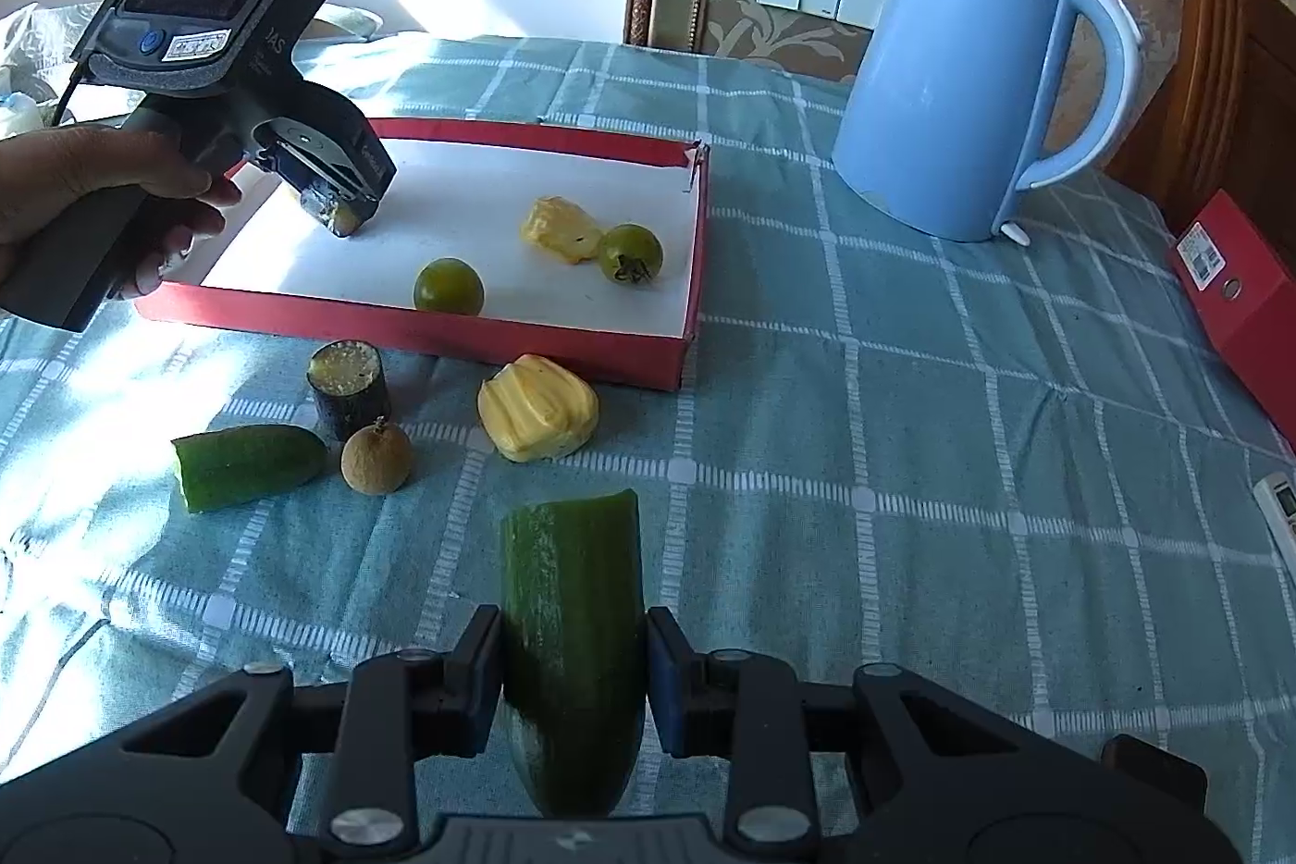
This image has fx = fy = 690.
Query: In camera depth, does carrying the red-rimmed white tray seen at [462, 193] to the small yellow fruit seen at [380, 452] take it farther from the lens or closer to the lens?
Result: closer
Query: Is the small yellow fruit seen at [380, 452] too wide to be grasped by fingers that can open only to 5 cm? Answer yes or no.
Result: no
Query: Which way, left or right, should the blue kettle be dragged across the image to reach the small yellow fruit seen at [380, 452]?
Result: left
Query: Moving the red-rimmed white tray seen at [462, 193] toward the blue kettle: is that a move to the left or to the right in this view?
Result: right
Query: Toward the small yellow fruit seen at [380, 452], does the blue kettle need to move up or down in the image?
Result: down
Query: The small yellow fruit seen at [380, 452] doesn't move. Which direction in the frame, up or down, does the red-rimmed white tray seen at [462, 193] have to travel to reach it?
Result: down
